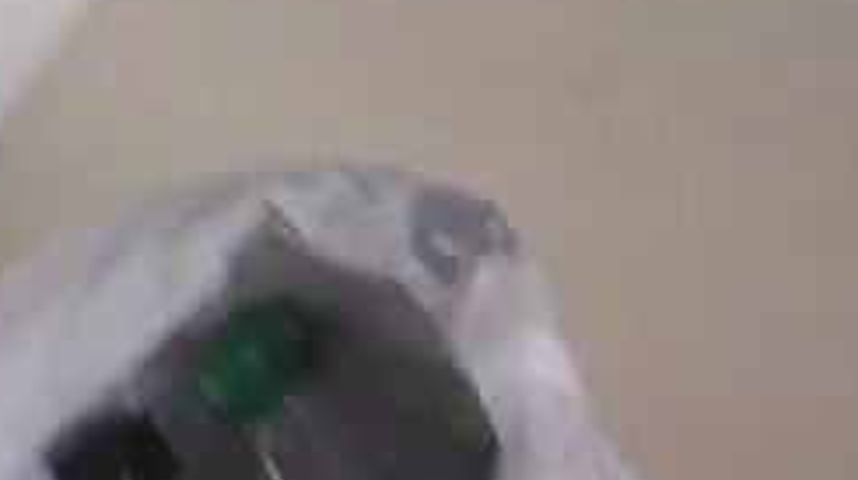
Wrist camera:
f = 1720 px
1. Is the green cap at pixel (264,352) wider than a width of 0.4 inches?
[1] No
[2] Yes
2
2. Keeping the camera still, which direction would the green cap at pixel (264,352) have to move to be centred left-to-right in the image? Select left or right.
[1] right
[2] left
1
